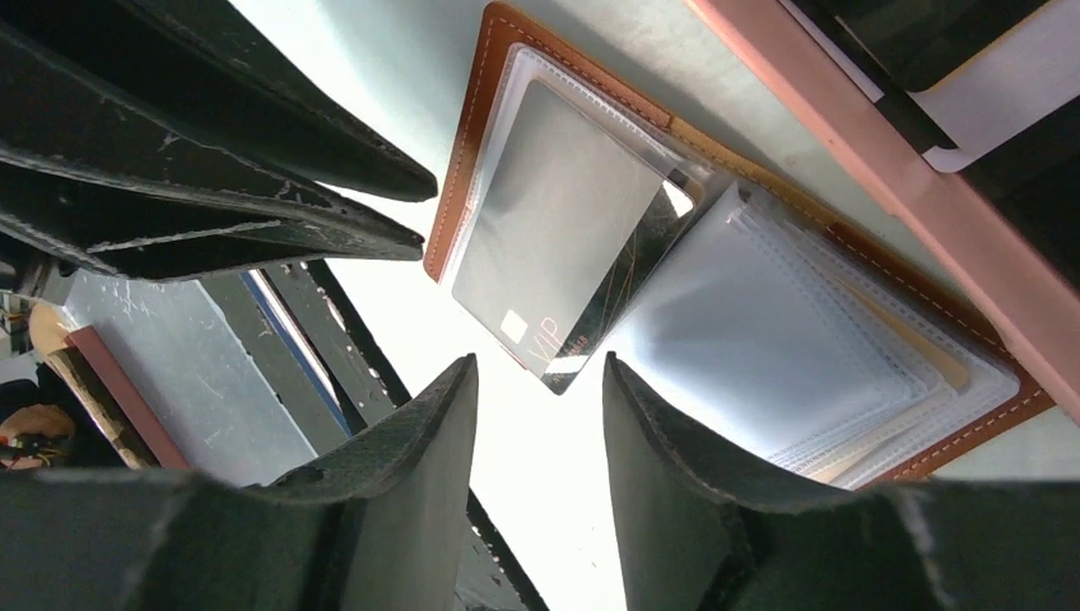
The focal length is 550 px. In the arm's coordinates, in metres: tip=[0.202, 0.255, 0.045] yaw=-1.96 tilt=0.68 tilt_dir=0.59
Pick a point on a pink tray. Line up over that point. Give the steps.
Pink tray: pixel (1014, 285)
Going straight down, the gripper lands at: (578, 331)
Error right in the image ≈ 0.088 m
Error up in the image ≈ 0.048 m
Image right, in the arm's axes = (cos(yaw), sin(yaw)) = (cos(-1.96), sin(-1.96)) = (-0.379, -0.925)
Image up, in the arm's axes = (-sin(yaw), cos(yaw)) = (0.925, -0.379)
Move = error right × image right + error up × image up = 0.088 × (-0.379, -0.925) + 0.048 × (0.925, -0.379) = (0.011, -0.100) m
New position = tip + move = (0.202, 0.255) + (0.011, -0.100) = (0.213, 0.155) m
Length of the move = √(0.011² + (-0.100)²) = 0.101 m
Lined up before moving (within 0.02 m)? 0.101 ≥ 0.02, so no
